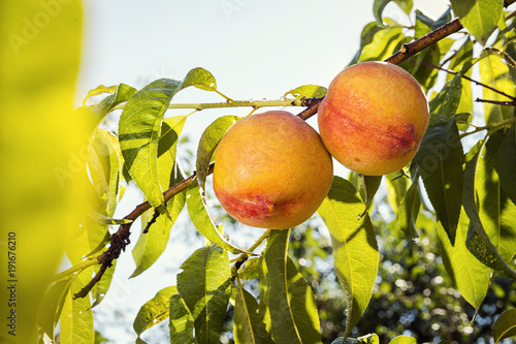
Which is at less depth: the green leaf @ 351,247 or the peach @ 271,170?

the peach

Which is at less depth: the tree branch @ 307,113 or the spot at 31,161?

the spot at 31,161

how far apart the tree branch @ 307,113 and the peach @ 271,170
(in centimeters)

roughly 6.8 centimeters

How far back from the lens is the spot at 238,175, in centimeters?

roughly 40.7 centimeters

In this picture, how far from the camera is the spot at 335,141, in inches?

roughly 16.4 inches

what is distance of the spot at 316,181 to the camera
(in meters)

roughly 0.411 meters

